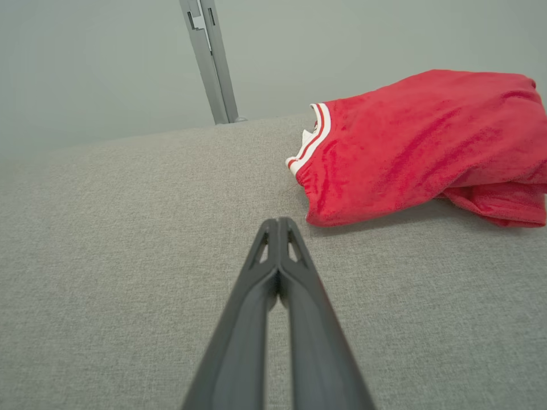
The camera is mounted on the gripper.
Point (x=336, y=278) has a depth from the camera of 20 centimetres.
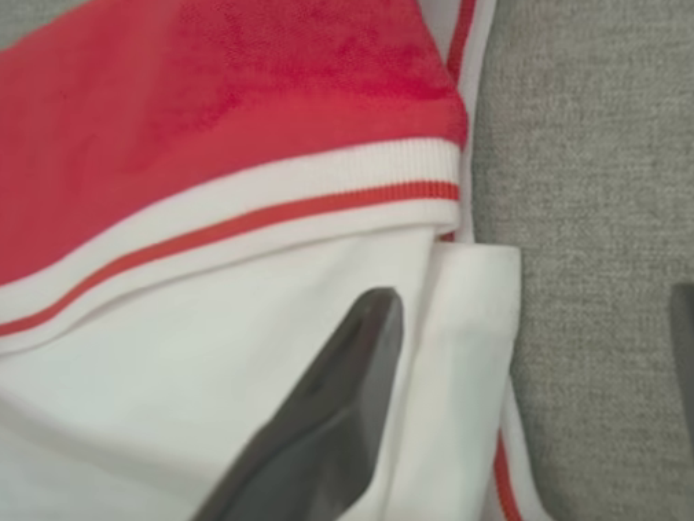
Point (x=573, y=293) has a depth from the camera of 12 centimetres.
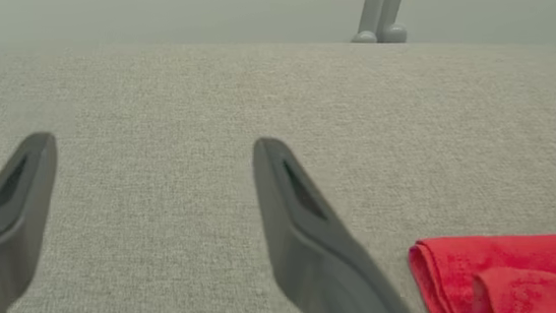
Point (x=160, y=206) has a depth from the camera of 29 centimetres.
